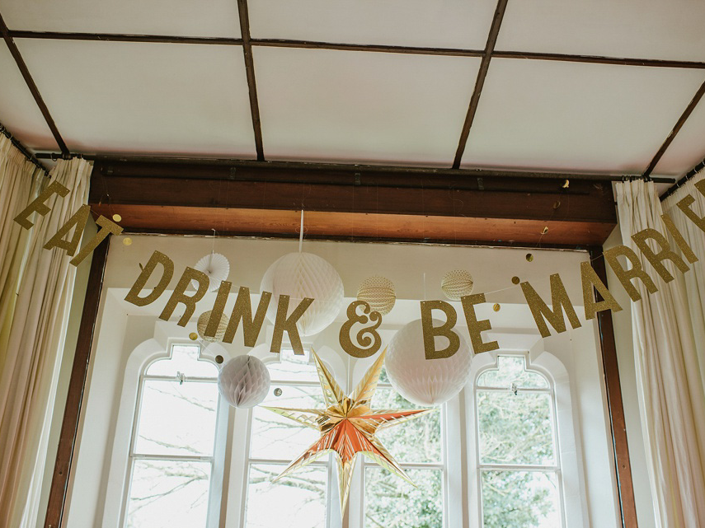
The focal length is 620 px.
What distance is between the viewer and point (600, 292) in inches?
103

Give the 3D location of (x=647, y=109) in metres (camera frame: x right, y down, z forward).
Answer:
(1.56, -0.82, 3.23)

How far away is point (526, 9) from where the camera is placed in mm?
2744

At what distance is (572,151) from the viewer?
3.55 metres

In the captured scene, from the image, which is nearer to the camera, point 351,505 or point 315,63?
point 315,63

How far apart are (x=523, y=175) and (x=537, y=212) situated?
0.24m

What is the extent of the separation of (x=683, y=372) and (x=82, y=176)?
11.5 ft

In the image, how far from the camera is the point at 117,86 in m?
3.17

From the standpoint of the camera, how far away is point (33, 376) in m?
3.19

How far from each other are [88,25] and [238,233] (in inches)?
61.7

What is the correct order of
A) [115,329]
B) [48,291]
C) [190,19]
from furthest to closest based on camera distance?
[115,329] > [48,291] > [190,19]

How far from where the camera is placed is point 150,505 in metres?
3.78

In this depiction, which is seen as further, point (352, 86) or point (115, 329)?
point (115, 329)

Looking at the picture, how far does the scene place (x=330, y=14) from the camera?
279 centimetres

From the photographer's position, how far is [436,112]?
10.8ft

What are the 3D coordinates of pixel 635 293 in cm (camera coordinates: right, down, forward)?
(123, 13, 267)

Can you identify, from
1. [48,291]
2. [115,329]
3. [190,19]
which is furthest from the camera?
[115,329]

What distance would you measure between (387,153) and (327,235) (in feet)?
2.42

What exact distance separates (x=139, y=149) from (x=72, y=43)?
0.81m

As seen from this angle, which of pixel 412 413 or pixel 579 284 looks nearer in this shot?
pixel 412 413

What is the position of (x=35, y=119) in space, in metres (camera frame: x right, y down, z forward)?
(-1.73, -0.79, 3.37)

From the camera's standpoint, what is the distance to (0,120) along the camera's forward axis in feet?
11.0

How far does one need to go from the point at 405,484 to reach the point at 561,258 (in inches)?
70.2
